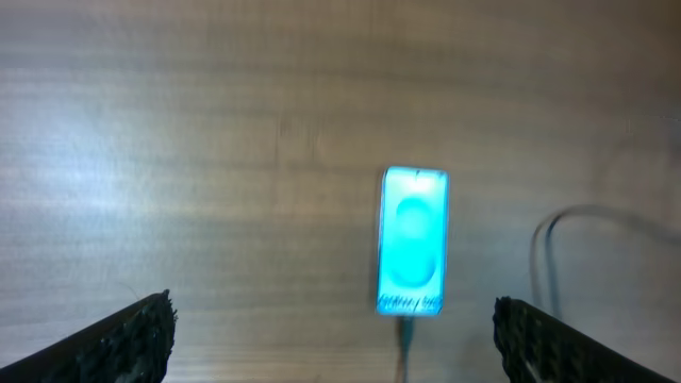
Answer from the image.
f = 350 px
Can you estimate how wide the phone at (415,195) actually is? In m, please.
approx. 0.072 meters
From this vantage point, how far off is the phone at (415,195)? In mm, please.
approx. 358 millimeters
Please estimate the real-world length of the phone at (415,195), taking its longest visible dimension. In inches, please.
approx. 5.9 inches
